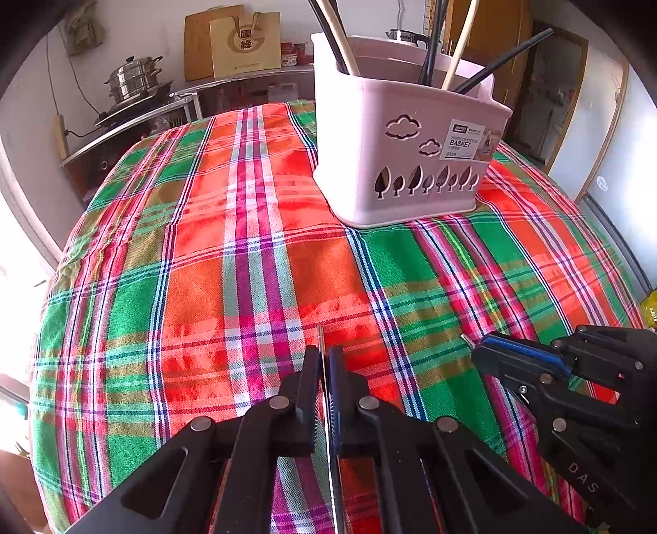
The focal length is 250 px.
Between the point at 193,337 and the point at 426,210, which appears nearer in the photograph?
the point at 193,337

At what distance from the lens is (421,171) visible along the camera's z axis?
0.524 feet

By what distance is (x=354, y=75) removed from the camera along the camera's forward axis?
101 millimetres

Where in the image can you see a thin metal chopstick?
[321,341]

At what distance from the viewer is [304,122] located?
31.8cm

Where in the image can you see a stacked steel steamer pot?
[134, 78]

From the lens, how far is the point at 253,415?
0.069 m

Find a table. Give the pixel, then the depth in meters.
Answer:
[197, 255], 0.160 meters

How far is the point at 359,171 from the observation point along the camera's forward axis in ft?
0.495

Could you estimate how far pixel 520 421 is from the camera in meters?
0.101

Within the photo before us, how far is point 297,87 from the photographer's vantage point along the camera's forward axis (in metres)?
1.032

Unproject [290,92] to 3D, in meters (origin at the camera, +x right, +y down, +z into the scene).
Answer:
(-0.183, -1.012, 1.013)

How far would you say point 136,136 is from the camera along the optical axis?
0.747 meters

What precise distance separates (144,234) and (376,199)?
0.193 metres

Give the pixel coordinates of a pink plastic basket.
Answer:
(410, 164)

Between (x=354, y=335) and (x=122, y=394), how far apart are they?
146 millimetres

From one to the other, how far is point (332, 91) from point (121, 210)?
9.50 inches

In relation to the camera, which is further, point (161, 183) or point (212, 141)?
point (212, 141)

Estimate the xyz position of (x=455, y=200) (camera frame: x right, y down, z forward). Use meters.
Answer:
(0.116, -0.078, 0.194)

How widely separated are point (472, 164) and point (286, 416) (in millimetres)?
215

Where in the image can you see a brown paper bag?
(246, 42)

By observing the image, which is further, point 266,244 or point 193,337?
point 266,244
